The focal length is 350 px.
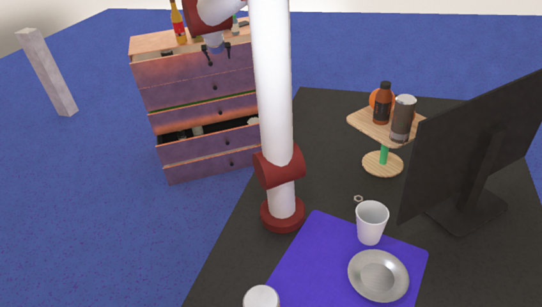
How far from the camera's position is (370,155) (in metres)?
1.21

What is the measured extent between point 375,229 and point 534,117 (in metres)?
0.54

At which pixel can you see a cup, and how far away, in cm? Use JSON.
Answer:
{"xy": [371, 216], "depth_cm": 94.6}

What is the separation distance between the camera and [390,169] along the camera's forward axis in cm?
114.4

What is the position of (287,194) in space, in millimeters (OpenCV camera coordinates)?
(46, 111, 931)

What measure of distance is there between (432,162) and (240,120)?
5.756 ft

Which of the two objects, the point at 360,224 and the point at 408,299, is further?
the point at 360,224

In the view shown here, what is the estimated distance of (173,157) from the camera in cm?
208.8

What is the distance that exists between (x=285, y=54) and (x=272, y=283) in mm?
552

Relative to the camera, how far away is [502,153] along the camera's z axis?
0.96 metres

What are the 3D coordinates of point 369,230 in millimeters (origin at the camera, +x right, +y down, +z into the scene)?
(250, 196, 881)

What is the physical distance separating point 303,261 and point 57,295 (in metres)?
1.39

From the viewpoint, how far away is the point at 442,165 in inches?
32.53

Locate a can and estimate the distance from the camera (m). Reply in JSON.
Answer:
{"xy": [402, 118], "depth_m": 0.923}

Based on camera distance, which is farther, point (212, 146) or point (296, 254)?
point (212, 146)

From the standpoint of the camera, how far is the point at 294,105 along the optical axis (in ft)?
5.03

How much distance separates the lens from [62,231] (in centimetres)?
196.9

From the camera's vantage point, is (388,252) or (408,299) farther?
(388,252)

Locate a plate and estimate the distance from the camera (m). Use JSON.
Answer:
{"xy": [378, 275], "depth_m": 0.854}

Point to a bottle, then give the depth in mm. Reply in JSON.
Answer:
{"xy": [383, 103], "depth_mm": 1009}

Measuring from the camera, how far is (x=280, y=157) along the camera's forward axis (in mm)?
841
